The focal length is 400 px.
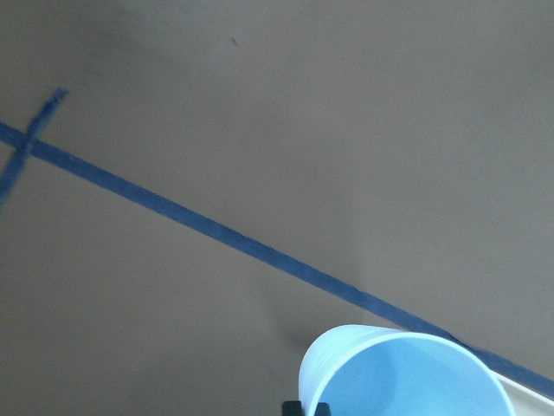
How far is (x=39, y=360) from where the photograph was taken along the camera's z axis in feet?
0.76

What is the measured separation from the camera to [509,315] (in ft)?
0.86

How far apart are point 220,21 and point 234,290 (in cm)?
16.2

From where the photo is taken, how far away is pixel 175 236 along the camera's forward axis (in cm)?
24.0

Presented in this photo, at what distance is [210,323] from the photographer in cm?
24.3

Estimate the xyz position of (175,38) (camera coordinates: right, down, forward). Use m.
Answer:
(-0.060, -0.102, 0.238)

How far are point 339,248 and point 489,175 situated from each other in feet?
0.36

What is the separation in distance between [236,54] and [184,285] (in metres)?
0.14

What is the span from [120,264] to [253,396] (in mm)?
113

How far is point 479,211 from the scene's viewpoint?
26.0 cm

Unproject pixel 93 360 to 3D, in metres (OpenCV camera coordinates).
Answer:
(-0.108, 0.088, 0.236)

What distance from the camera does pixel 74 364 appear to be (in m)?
0.23

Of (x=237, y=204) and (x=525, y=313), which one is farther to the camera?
(x=525, y=313)

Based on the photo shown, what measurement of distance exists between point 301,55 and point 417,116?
8.2cm

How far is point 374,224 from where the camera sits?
0.25 m

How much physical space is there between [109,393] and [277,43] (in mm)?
231

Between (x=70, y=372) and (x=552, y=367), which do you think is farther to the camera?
(x=552, y=367)

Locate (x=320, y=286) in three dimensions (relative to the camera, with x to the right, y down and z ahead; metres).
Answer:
(0.027, 0.047, 0.250)

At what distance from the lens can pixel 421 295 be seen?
25.7cm

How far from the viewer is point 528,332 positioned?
26.4cm
